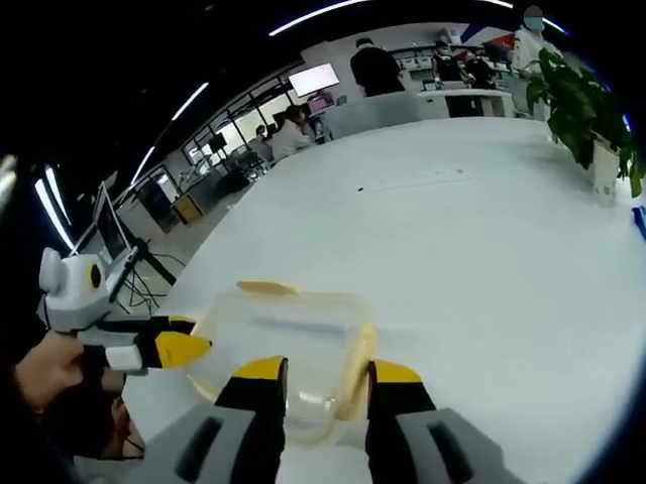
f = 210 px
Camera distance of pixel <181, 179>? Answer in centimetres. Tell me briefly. Along the camera's viewing axis, pixel <181, 179> is 377.6 centimetres out.
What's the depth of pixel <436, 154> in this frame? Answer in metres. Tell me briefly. The camera sees pixel <436, 154> at a depth of 0.418 metres.
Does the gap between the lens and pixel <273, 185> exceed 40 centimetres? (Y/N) Y
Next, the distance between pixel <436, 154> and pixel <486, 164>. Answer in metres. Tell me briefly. Pixel <486, 164> lies at a distance from pixel <436, 154> of about 0.135 metres.
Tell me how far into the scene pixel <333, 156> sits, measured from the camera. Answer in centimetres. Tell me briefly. From the viewpoint of this photo, pixel <333, 156> is 68.2 centimetres away.
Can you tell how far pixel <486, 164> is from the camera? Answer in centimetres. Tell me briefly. From the lens, pixel <486, 164> is about 31.3 centimetres away.
